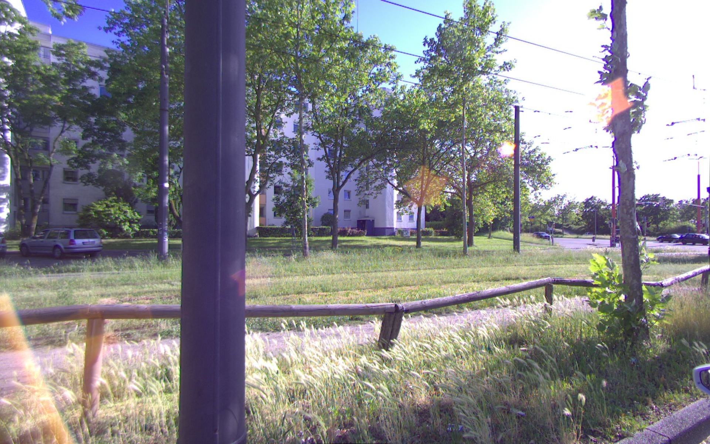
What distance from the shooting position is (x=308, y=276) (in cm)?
1009

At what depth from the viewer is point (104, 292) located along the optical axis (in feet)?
24.8

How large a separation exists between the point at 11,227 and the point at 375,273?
33.6m

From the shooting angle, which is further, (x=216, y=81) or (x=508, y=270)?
(x=508, y=270)

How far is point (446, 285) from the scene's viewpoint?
8.57m

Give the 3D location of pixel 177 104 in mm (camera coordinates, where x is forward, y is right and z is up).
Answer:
(1835, -908, 582)

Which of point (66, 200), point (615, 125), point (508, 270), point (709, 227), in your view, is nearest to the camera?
point (615, 125)

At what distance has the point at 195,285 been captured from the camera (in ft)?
25.8

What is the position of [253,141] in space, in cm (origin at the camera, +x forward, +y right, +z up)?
(2253, -648, 497)

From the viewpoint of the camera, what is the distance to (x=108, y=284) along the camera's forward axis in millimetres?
8408

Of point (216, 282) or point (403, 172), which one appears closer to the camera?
point (216, 282)

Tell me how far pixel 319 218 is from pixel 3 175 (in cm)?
3160

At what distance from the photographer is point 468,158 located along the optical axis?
3371 cm

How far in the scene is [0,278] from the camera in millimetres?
8336

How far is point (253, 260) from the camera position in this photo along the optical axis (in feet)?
38.3

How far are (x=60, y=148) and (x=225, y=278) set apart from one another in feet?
118

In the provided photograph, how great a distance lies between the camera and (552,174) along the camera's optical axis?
32423 millimetres

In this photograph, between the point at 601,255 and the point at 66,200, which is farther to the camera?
the point at 66,200

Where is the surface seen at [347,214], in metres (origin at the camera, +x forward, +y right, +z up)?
(53.33, -1.59, 1.41)

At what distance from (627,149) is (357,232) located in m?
43.8

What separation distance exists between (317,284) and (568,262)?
12362 mm

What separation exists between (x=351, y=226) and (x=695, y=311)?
45.3m

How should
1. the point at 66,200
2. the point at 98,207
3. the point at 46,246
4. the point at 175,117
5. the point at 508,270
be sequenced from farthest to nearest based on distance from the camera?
the point at 66,200 > the point at 98,207 > the point at 46,246 > the point at 508,270 > the point at 175,117
